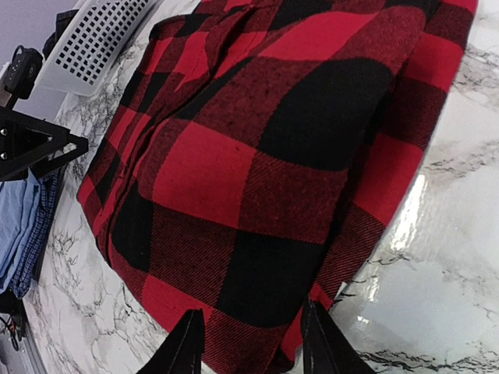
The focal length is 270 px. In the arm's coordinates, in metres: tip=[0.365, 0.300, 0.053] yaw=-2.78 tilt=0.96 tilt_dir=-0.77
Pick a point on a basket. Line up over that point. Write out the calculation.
Basket: pixel (79, 64)
Going straight down, the gripper lands at: (260, 318)
Offset right in the picture ≈ -0.266 m
Offset up in the picture ≈ 0.298 m
Picture right, in the arm's axes = (cos(yaw), sin(yaw)) = (cos(-2.78), sin(-2.78)) = (-0.935, -0.354)
Picture up, in the arm's axes = (-sin(yaw), cos(yaw)) = (0.354, -0.935)
Move = offset right × picture right + offset up × picture up = -0.266 × (-0.935, -0.354) + 0.298 × (0.354, -0.935) = (0.354, -0.184) m
Target = tip + move = (0.365, 0.300) + (0.354, -0.184) = (0.719, 0.116) m
Length of the move = √(0.354² + (-0.184)²) = 0.399 m
Lined up already (within 0.02 m)? 0.399 ≥ 0.02, so no
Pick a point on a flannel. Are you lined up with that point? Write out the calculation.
Flannel: pixel (49, 185)
Going straight down, the gripper lands at: (260, 318)
Offset right in the picture ≈ -0.343 m
Offset up in the picture ≈ 0.138 m
Picture right, in the arm's axes = (cos(yaw), sin(yaw)) = (cos(-2.78), sin(-2.78)) = (-0.935, -0.354)
Picture up, in the arm's axes = (-sin(yaw), cos(yaw)) = (0.354, -0.935)
Move = offset right × picture right + offset up × picture up = -0.343 × (-0.935, -0.354) + 0.138 × (0.354, -0.935) = (0.370, -0.008) m
Target = tip + move = (0.365, 0.300) + (0.370, -0.008) = (0.735, 0.292) m
Length of the move = √(0.370² + (-0.008)²) = 0.370 m
Lined up (within 0.02 m)? 0.370 ≥ 0.02, so no
